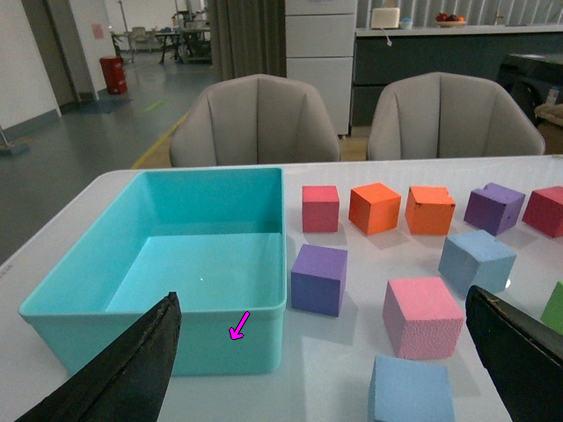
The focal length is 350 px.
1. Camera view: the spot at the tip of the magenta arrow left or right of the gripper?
left
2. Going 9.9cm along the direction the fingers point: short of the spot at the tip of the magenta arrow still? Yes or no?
Yes.
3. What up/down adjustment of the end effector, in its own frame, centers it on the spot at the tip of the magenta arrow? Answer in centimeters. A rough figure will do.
19 down
